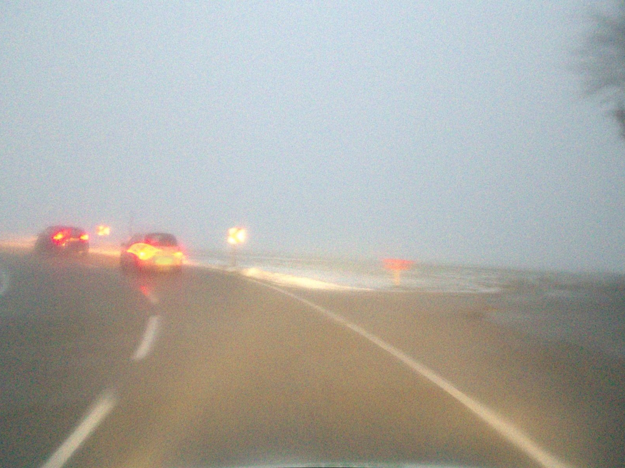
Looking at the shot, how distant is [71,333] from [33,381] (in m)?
3.21

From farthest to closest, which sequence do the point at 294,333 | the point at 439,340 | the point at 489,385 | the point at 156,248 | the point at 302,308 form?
the point at 156,248, the point at 302,308, the point at 294,333, the point at 439,340, the point at 489,385

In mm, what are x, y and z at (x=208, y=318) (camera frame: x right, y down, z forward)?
(-1967, 1514, 11922)

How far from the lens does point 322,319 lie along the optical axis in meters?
11.4

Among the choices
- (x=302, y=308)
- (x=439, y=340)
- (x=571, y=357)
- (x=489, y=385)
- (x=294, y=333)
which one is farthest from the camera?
(x=302, y=308)

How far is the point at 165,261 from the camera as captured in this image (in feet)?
70.0

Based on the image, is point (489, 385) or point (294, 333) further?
point (294, 333)

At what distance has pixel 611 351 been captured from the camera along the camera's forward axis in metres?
8.61

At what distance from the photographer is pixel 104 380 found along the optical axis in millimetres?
6931

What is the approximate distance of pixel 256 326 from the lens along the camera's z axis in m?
10.9

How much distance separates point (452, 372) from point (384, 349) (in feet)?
5.23

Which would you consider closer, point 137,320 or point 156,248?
point 137,320

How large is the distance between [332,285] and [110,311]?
729cm

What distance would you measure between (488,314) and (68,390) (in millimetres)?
8354

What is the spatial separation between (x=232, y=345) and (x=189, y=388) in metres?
2.28

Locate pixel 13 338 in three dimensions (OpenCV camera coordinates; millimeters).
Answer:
(-4585, 1529, 9746)

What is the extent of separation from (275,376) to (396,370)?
142 centimetres

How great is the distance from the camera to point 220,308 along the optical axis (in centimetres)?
1317

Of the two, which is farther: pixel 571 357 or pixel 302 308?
pixel 302 308

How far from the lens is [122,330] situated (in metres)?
10.4

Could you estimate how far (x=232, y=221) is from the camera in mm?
24956

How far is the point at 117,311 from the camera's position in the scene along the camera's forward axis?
509 inches

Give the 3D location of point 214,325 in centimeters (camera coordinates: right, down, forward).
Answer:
(-168, 150, 1088)
